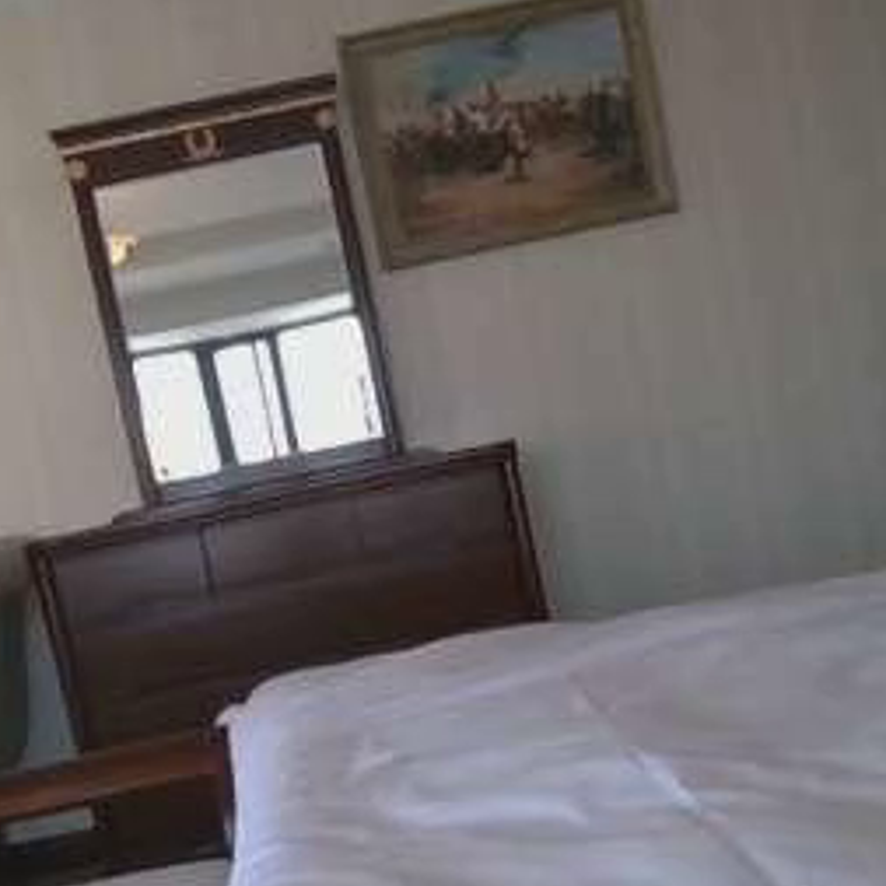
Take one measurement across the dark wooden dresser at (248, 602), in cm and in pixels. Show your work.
Real span ≈ 113.7 cm
Edge pixels: (52, 644), (532, 543)
Span in pixels = √((532 - 52)² + (644 - 543)²) = 491 px
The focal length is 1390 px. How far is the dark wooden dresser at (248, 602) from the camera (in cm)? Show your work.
Distance = focal length · real span / span in pixels = 1390 · 113.7 / 491 = 321.9 cm
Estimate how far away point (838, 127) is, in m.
3.690
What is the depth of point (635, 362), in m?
3.707
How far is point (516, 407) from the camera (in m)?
3.696
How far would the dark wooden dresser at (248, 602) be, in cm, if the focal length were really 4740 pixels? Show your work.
Distance = focal length · real span / span in pixels = 4740 · 113.7 / 491 = 1097.6 cm
